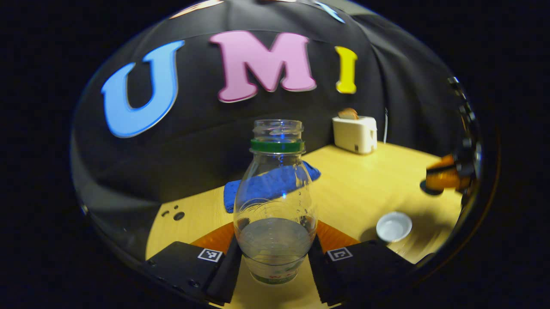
Operator: What is the distance between the camera and the spot at pixel (356, 98)? Answer in a sentence.
Robot: Relative to the camera, the spot at pixel (356, 98) sits at a depth of 50.9 cm.
Operator: Between the spot at pixel (255, 187) and the spot at pixel (321, 200), what's closest to the camera? Answer in a sentence.
Robot: When the spot at pixel (255, 187) and the spot at pixel (321, 200) are compared by distance to the camera, the closer is the spot at pixel (255, 187).
Operator: For this image, determine the depth of the spot at pixel (246, 101). Answer in a sentence.
Robot: The spot at pixel (246, 101) is at a depth of 35.5 cm.
Operator: What depth does the camera see the spot at pixel (328, 145) at? Answer in a sentence.
Robot: Looking through the camera, the spot at pixel (328, 145) is about 58.6 cm away.
Operator: What distance is the spot at pixel (248, 88) from the camera at? Answer in a sentence.
Robot: In camera coordinates, the spot at pixel (248, 88) has a depth of 33.7 cm.
Operator: depth from camera for the spot at pixel (229, 152)
Answer in a sentence.
Robot: Along the camera's viewing axis, the spot at pixel (229, 152) is 39.9 cm out.
